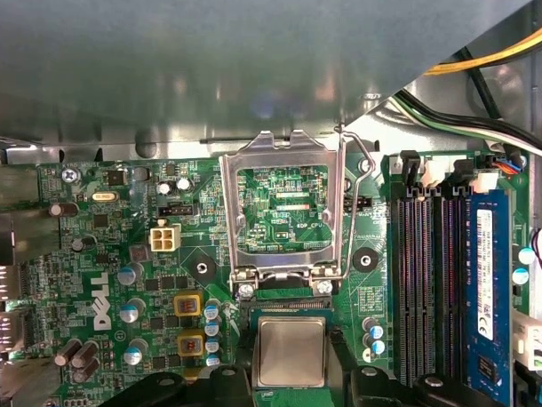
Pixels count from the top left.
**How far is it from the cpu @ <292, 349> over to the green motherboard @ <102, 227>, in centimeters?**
10.1 cm

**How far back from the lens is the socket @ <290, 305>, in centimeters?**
16.0 cm

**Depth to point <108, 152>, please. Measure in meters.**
0.165 m

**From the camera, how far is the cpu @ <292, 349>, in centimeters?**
15.5 cm

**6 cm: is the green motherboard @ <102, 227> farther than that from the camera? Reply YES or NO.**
YES

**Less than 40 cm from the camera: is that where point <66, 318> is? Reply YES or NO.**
YES

